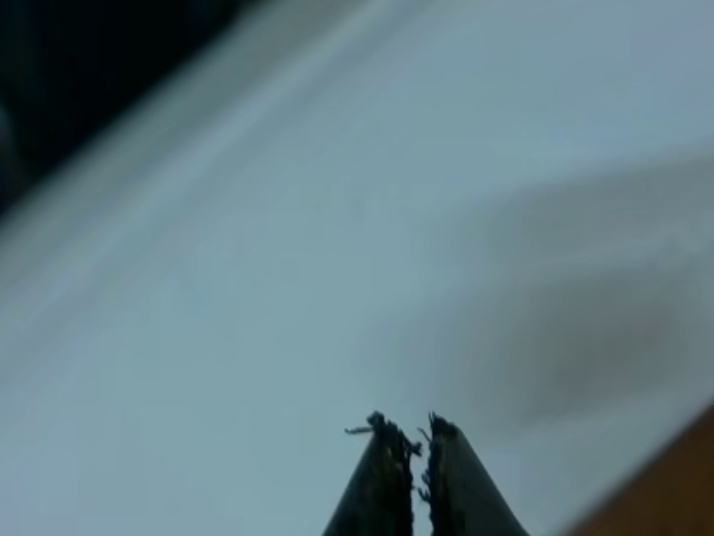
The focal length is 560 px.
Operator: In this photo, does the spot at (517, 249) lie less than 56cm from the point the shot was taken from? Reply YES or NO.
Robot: YES
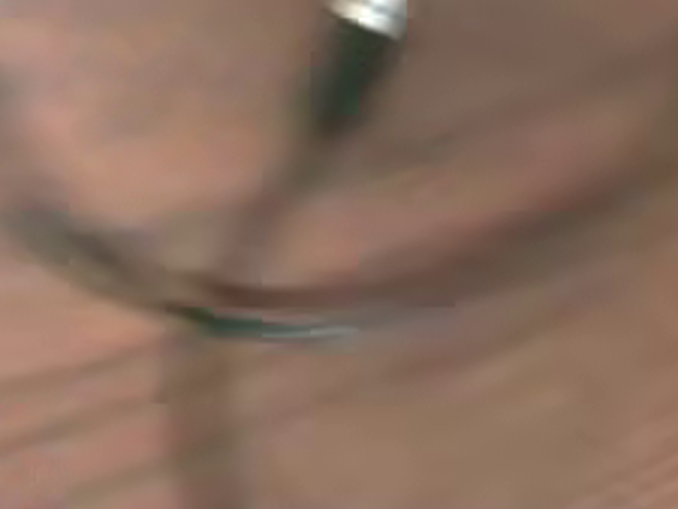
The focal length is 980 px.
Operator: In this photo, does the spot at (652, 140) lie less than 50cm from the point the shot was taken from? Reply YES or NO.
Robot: YES
